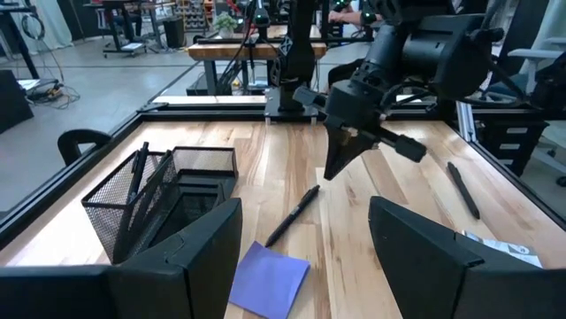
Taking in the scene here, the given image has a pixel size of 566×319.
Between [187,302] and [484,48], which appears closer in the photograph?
[187,302]

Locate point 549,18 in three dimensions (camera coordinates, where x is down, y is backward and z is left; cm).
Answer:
(-114.3, -226.5, -211.0)

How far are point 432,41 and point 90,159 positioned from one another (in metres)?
0.580

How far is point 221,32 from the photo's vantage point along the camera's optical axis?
1840 mm

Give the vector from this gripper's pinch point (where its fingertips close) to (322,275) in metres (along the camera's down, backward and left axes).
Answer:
(0.111, -0.220, -0.033)

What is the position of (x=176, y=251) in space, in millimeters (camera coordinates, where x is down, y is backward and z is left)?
(20, -66, 25)

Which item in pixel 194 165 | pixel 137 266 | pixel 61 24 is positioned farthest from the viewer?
pixel 61 24

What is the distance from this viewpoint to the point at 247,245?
14.56 inches

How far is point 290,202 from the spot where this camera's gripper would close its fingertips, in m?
0.332

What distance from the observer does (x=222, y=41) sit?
1.697 meters

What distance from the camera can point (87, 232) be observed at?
390 mm

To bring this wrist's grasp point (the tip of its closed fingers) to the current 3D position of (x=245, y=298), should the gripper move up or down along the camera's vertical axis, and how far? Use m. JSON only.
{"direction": "down", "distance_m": 0.129}

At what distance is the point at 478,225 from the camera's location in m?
0.389

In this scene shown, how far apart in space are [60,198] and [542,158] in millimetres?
2737

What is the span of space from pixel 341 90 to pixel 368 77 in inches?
1.43

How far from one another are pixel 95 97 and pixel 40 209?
361.9cm

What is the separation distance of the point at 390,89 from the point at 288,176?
237 millimetres

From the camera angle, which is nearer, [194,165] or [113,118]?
[194,165]

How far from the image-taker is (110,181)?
324mm

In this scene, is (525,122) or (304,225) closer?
(304,225)

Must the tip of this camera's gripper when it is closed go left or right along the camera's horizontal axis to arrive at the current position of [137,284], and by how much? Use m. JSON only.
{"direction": "left", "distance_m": 0.032}

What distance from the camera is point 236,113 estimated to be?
70.0 cm

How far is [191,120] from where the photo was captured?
0.706 metres

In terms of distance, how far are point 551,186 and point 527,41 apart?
1465 millimetres

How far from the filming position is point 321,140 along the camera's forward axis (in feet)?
1.988

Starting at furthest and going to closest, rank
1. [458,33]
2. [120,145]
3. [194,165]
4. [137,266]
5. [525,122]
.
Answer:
[525,122] > [120,145] > [194,165] > [458,33] > [137,266]

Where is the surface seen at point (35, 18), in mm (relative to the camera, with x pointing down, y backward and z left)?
(-1774, -3508, 3079)
